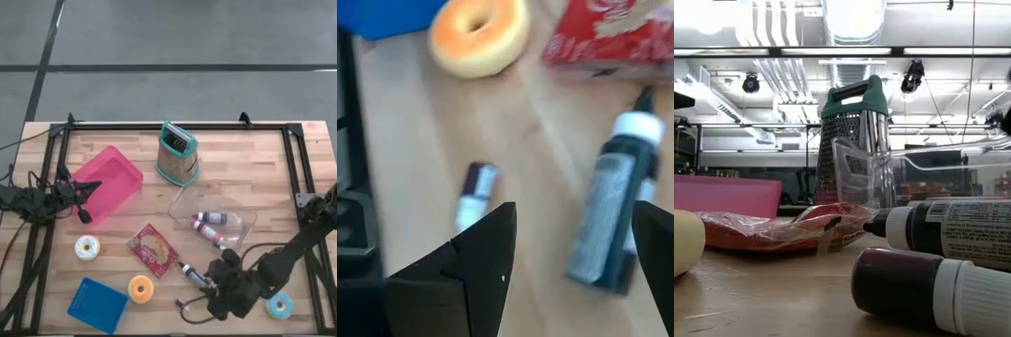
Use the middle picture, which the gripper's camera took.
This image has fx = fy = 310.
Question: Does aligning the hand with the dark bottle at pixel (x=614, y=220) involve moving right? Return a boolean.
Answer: True

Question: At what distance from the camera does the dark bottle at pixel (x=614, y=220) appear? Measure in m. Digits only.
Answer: 0.148

